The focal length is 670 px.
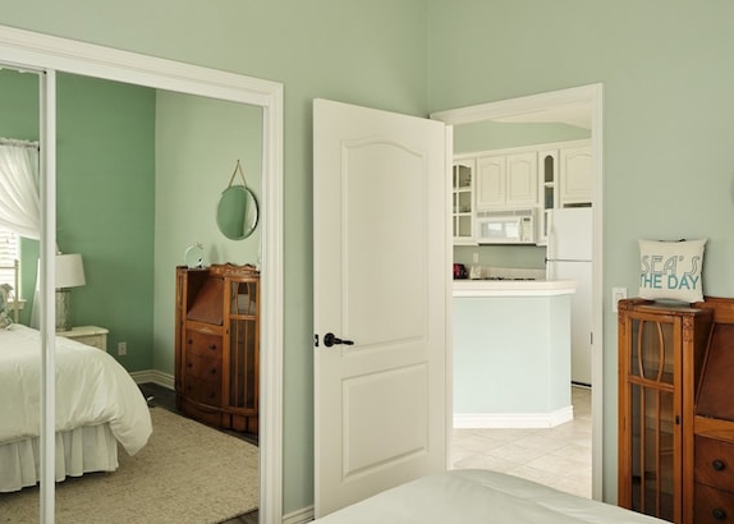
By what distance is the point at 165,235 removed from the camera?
9.18 ft

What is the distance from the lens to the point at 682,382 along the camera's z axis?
258 cm

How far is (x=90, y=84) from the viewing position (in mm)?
2542

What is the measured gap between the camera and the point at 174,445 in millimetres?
2848

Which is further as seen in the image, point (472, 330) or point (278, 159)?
point (472, 330)

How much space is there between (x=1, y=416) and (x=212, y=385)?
2.85 feet

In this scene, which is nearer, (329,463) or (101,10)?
(101,10)

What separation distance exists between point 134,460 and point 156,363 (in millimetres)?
397

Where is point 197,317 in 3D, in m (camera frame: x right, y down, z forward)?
(-0.74, 0.24, 2.93)

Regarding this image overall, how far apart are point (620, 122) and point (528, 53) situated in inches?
25.6

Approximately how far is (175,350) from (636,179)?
218 centimetres

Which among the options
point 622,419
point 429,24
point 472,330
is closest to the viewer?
point 622,419

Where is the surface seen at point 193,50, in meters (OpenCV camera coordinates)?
(-0.73, -0.90, 2.83)

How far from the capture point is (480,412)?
510 centimetres

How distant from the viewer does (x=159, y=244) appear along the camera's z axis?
2778mm

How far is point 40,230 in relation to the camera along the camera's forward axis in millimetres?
2449

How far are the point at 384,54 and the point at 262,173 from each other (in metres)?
1.07

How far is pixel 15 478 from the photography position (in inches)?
95.2

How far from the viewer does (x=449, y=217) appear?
3.79 metres

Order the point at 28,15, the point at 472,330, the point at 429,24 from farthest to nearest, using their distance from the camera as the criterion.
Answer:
the point at 472,330, the point at 429,24, the point at 28,15

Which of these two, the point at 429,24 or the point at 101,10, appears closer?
the point at 101,10

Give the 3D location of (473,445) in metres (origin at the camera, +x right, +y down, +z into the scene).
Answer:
(0.75, 1.28, 4.64)

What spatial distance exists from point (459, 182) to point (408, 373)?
4522 mm
